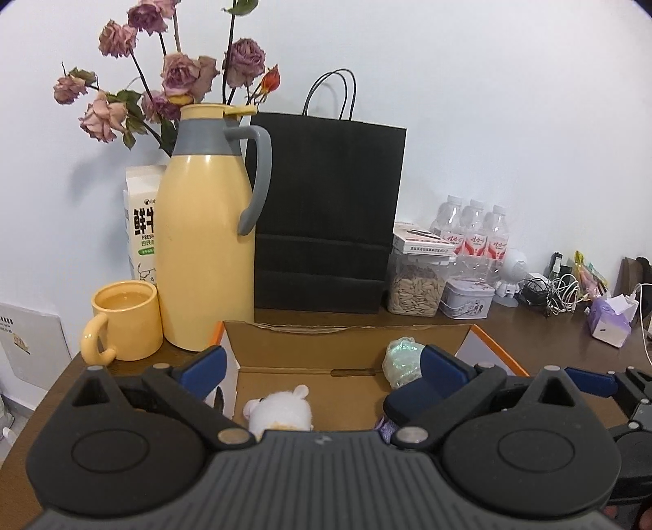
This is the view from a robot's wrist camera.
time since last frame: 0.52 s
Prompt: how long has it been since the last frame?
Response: it's been 0.52 s since the last frame.

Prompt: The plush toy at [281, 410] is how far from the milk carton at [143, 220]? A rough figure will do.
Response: Approximately 13 in

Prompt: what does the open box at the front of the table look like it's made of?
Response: brown cardboard

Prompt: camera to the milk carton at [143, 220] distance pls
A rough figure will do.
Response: Approximately 15 in

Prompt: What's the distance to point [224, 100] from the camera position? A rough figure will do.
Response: Approximately 14 in

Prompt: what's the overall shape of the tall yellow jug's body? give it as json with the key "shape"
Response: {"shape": "cylindrical"}

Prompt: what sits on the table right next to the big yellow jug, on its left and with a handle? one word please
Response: mug

